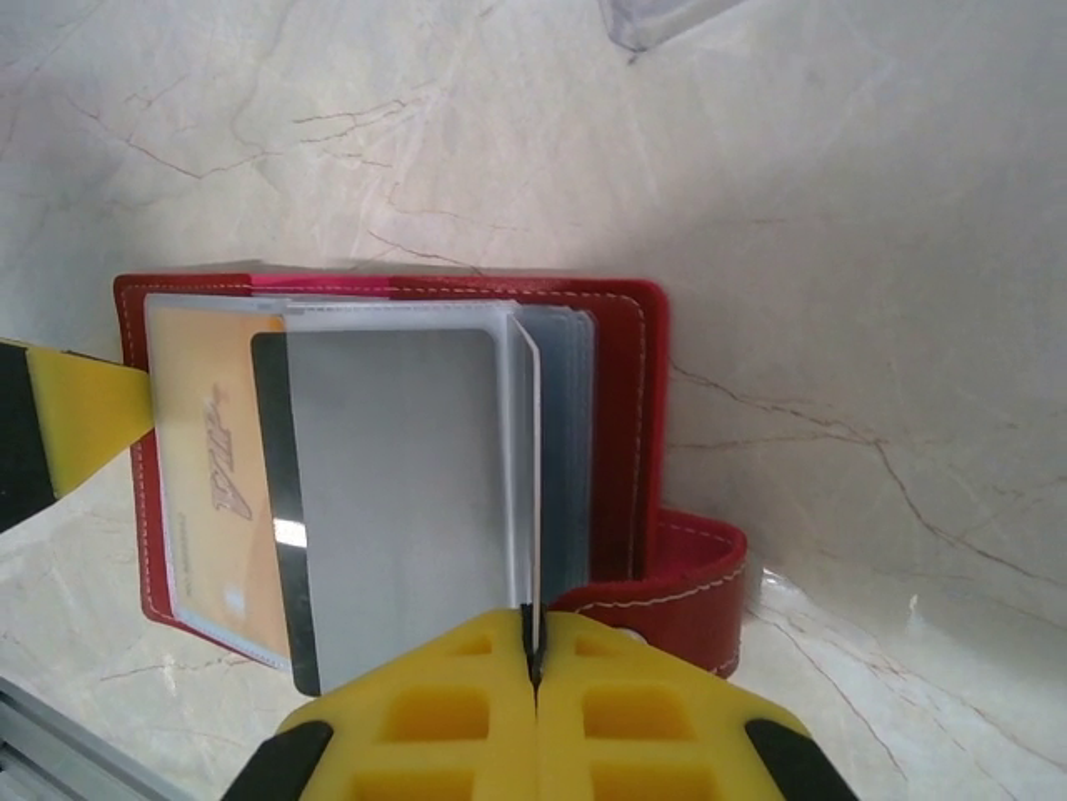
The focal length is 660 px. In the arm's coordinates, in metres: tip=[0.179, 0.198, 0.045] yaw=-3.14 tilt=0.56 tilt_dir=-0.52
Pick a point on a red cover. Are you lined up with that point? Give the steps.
Red cover: at (651, 541)
Going straight down, the gripper lands at: (617, 564)
Gap right in the image ~ 0.006 m
Gap up in the image ~ 0.005 m
Image right, in the arm's axes = (cos(yaw), sin(yaw)) = (cos(-3.14), sin(-3.14)) = (-1.000, -0.002)
Image up, in the arm's axes = (-sin(yaw), cos(yaw)) = (0.002, -1.000)
Move = gap right * image right + gap up * image up = 0.006 * (-1.000, -0.002) + 0.005 * (0.002, -1.000) = (-0.006, -0.005) m
Goal = tip + move = (0.179, 0.198) + (-0.006, -0.005) = (0.173, 0.193) m
Distance to move = sqrt((-0.006)**2 + (-0.005)**2) = 0.008 m
Lined up (within 0.02 m)? 0.008 < 0.02, so yes
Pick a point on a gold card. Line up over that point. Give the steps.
Gold card: at (212, 474)
Going straight down, the gripper lands at: (617, 564)
Gap right in the image ~ -0.107 m
Gap up in the image ~ 0.003 m
Image right, in the arm's axes = (cos(yaw), sin(yaw)) = (cos(-3.14), sin(-3.14)) = (-1.000, -0.002)
Image up, in the arm's axes = (-sin(yaw), cos(yaw)) = (0.002, -1.000)
Move = gap right * image right + gap up * image up = -0.107 * (-1.000, -0.002) + 0.003 * (0.002, -1.000) = (0.107, -0.003) m
Goal = tip + move = (0.179, 0.198) + (0.107, -0.003) = (0.286, 0.195) m
Distance to move = sqrt(0.107**2 + (-0.003)**2) = 0.107 m
Lined up to begin with (within 0.02 m)? 0.107 >= 0.02, so no
